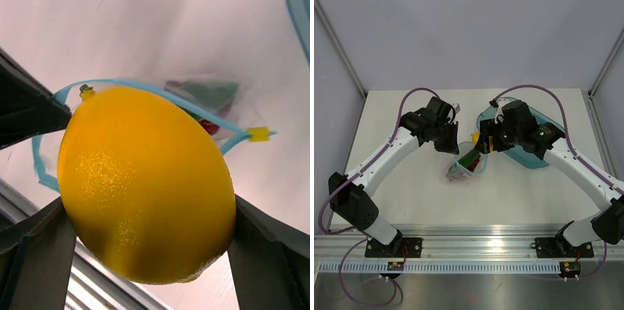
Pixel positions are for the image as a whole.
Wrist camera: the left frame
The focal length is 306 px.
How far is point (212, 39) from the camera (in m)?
0.37
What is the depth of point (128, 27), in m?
0.41
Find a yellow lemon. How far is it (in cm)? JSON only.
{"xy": [145, 182], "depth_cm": 10.6}
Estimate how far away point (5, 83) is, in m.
0.17
